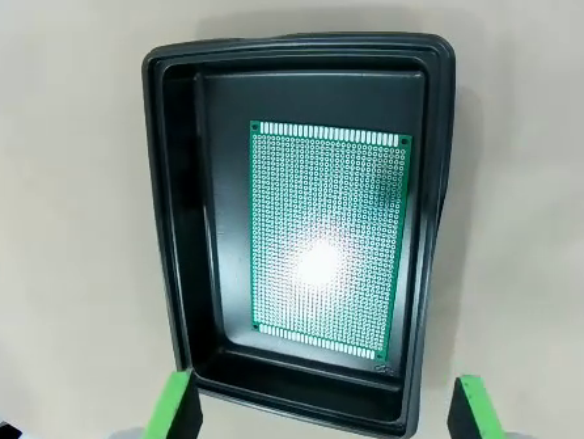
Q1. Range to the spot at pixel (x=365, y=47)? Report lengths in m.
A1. 0.172 m, roughly.

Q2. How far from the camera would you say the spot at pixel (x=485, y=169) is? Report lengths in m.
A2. Close to 0.196 m.

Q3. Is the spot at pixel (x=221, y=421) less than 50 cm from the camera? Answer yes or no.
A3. yes

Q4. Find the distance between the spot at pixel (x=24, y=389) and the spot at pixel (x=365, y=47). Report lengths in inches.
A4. Around 18.5 in, point to point.

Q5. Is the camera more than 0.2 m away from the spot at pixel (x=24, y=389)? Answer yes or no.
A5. yes

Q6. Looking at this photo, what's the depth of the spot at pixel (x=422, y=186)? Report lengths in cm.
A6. Looks like 20.0 cm.

